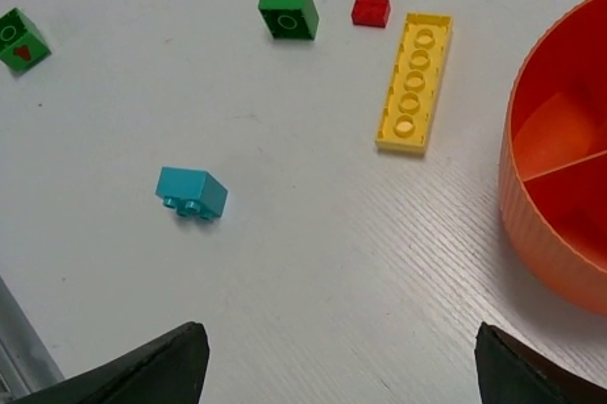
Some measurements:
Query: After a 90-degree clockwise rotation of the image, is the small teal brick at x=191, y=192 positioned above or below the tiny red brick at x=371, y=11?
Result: Above.
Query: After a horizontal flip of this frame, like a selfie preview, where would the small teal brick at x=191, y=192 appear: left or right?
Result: Right.
